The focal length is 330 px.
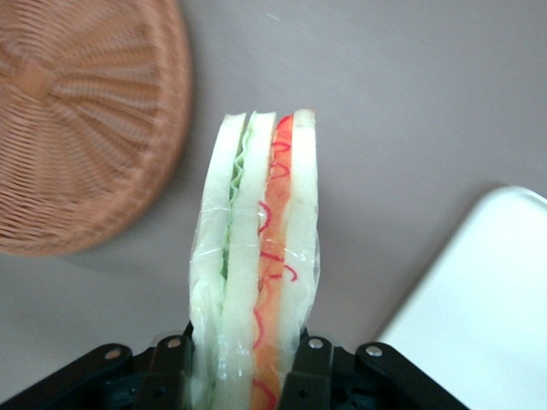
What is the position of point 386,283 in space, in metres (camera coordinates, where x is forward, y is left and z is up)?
(0.326, -0.109, -0.073)

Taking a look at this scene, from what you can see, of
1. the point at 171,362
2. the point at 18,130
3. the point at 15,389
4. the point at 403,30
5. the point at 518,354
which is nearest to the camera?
the point at 171,362

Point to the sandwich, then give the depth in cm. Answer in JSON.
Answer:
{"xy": [256, 273], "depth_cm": 12.3}

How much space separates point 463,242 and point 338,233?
11.6cm

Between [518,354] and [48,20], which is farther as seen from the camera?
[518,354]

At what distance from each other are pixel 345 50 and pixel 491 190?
181 millimetres

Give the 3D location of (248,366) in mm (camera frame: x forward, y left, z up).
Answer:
(109, 9, -52)

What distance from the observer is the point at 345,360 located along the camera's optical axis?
0.372 feet

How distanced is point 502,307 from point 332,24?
1.008ft

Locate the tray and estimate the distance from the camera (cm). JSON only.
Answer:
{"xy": [478, 317], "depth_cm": 32.4}

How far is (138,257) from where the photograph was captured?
0.34 metres

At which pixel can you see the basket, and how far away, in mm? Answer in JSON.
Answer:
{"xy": [86, 128], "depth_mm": 295}

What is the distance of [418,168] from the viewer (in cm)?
30.0

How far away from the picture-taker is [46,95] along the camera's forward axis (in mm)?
291

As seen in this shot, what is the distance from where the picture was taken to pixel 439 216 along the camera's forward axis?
1.012 feet

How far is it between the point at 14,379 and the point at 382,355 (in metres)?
0.46

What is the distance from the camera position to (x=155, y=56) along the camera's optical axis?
0.28m

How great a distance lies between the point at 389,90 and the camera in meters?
0.29

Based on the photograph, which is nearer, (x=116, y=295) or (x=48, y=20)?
(x=48, y=20)

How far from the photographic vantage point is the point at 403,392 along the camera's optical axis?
9.0 cm
